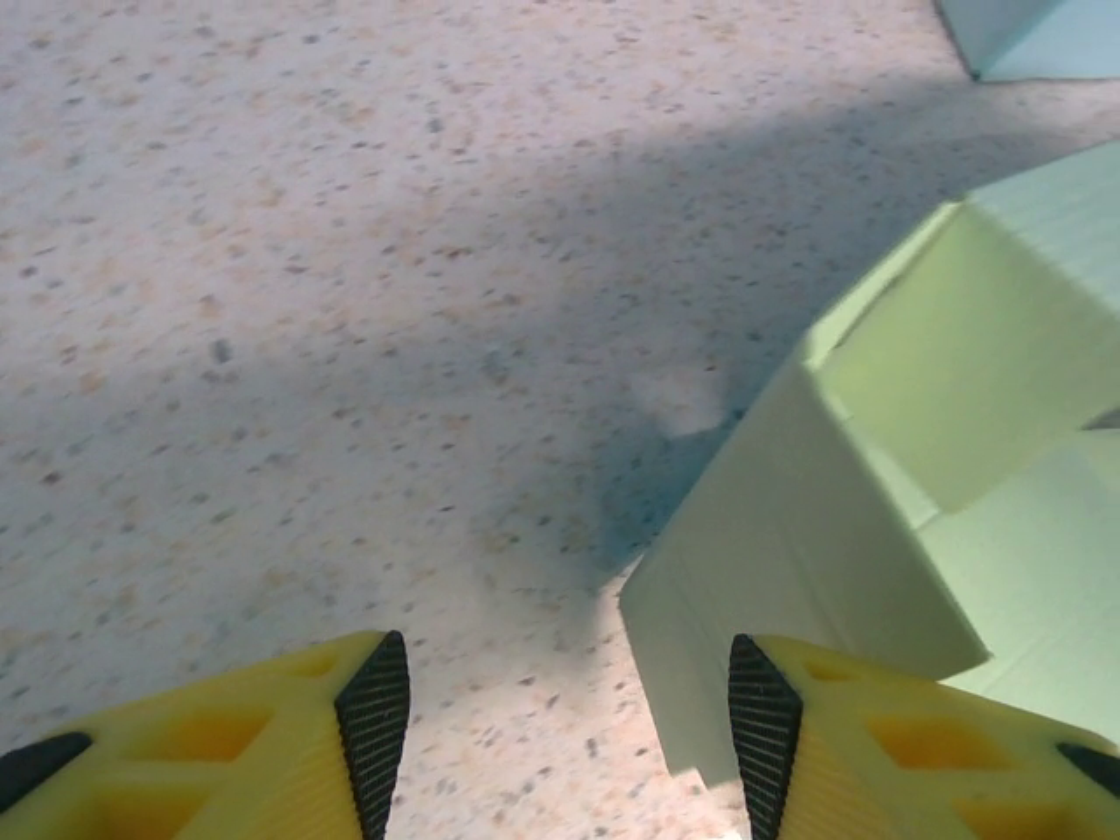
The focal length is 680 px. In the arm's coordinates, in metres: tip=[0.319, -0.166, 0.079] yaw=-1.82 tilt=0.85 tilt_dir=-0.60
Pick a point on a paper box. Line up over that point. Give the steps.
Paper box: pixel (958, 403)
Going straight down, the gripper lands at: (463, 656)
Gap right in the picture ~ 0.067 m
Gap up in the picture ~ 0.043 m
Picture right, in the arm's axes = (cos(yaw), sin(yaw)) = (cos(-1.82), sin(-1.82)) = (-0.247, -0.969)
Picture up, in the arm's axes = (-sin(yaw), cos(yaw)) = (0.969, -0.247)
Move = gap right * picture right + gap up * picture up = 0.067 * (-0.247, -0.969) + 0.043 * (0.969, -0.247) = (0.025, -0.076) m
New position = tip + move = (0.319, -0.166) + (0.025, -0.076) = (0.344, -0.242) m
Distance to move = sqrt(0.025**2 + (-0.076)**2) = 0.080 m
Lined up to begin with (within 0.02 m)? 0.080 >= 0.02, so no
